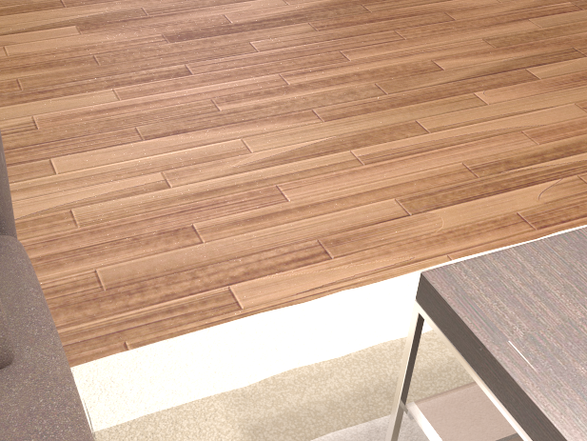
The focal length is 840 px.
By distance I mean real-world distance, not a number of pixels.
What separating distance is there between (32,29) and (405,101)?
1.41 m

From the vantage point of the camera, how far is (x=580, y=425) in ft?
3.58

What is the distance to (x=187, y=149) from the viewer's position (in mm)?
2514

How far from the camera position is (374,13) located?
3.37 m

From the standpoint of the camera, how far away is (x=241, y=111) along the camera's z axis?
8.87ft

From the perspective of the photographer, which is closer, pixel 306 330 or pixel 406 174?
pixel 306 330

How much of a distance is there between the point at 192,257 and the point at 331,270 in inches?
13.8

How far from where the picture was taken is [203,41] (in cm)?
309

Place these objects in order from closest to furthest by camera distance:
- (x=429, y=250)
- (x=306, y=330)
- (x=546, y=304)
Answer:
(x=546, y=304), (x=306, y=330), (x=429, y=250)

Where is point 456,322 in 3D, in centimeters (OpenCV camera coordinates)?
(23, 14, 124)

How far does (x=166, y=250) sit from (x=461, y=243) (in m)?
0.77

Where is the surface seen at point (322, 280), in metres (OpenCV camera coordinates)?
(0.07, 0.15, 2.10)

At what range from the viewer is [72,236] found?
216 cm

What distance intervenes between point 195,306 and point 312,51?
1389 millimetres

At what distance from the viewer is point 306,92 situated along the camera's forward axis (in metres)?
2.83

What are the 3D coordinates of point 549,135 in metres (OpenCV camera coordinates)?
(0.81, -0.27, 2.72)

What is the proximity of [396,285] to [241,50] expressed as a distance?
130 cm

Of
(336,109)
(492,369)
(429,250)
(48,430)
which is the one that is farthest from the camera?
(336,109)

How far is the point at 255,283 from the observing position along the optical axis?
6.80 feet

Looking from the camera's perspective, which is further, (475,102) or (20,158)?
(475,102)

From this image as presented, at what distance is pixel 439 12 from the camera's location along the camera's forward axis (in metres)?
3.42

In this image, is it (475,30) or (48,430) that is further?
(475,30)

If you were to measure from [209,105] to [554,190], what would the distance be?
1.09 meters
